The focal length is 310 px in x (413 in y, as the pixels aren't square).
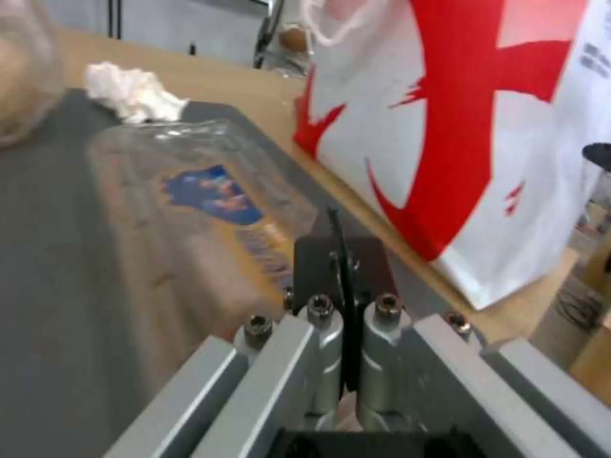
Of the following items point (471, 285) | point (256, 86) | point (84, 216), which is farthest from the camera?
point (256, 86)

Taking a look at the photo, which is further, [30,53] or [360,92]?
[360,92]

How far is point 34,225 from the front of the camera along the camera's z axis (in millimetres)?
172

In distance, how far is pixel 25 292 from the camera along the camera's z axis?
14.3cm

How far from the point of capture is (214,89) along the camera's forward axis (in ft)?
1.54

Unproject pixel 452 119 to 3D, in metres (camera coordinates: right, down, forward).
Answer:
(0.107, -0.061, 0.223)

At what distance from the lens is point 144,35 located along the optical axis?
96.80 inches

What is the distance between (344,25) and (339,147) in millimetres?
94

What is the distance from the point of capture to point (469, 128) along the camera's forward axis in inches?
8.51

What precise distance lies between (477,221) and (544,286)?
0.17 metres

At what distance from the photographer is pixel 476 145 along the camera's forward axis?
0.22 meters

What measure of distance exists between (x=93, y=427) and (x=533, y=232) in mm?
291

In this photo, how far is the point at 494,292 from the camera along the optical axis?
0.25 metres

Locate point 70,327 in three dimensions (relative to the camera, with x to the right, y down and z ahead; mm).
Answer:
(-106, 33, 138)

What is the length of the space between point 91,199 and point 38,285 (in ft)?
0.22

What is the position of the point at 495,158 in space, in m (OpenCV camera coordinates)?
(0.131, -0.037, 0.211)

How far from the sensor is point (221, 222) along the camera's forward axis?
22.5 centimetres

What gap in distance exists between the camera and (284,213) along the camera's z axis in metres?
0.26

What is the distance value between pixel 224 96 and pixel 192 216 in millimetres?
285

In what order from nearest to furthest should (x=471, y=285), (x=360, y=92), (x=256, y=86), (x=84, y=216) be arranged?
(x=84, y=216), (x=471, y=285), (x=360, y=92), (x=256, y=86)

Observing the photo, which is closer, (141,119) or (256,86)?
(141,119)

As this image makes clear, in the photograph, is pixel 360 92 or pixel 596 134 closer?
pixel 596 134

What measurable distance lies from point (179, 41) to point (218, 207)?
113.14 inches
